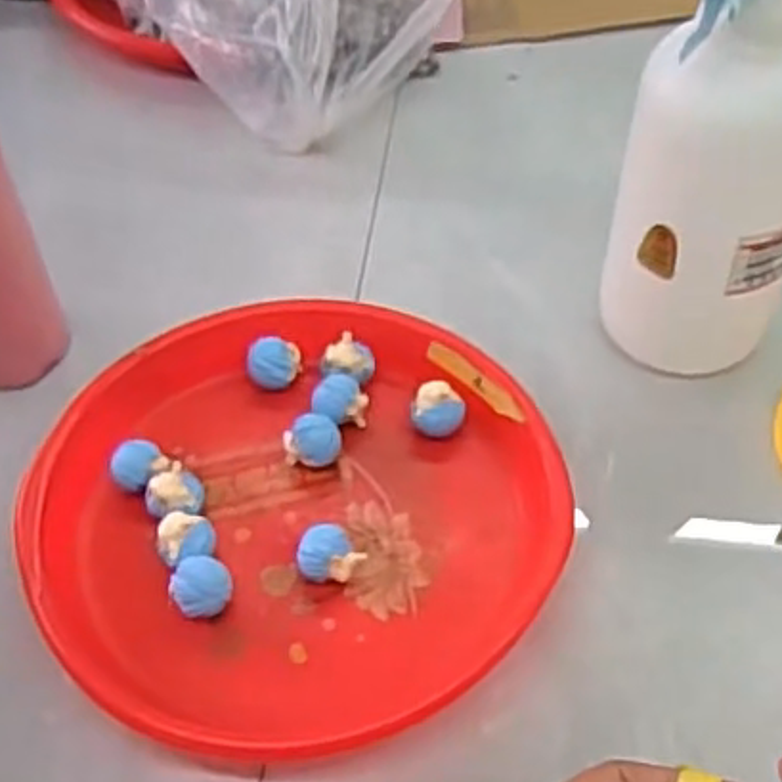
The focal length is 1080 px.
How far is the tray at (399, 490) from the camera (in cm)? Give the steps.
Edge pixels: (14, 532), (576, 532)
Real size ≈ 27.7 cm
Size in pixels = 576 − 14 = 562 px
Distance = focal length × real size / size in pixels = 1080 × 27.7 / 562 = 53.2 cm
